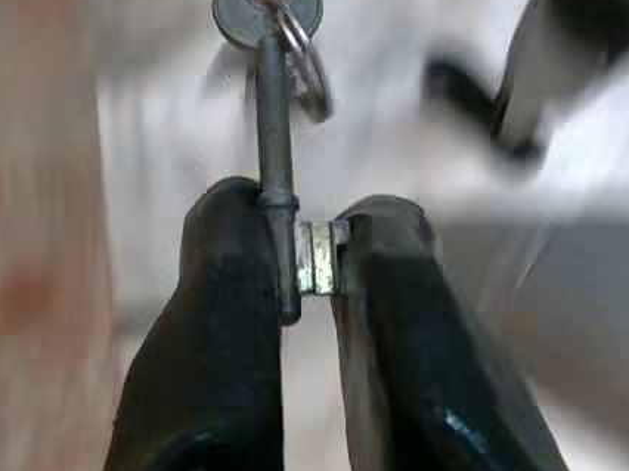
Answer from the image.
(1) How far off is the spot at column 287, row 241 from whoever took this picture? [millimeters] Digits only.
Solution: 92
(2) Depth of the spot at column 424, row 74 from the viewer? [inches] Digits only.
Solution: 31.0
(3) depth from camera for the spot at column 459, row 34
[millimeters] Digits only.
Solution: 786
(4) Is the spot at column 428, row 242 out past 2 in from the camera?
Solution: Yes
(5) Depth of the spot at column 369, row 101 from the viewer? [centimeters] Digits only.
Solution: 78.8
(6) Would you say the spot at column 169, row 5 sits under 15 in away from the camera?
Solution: No
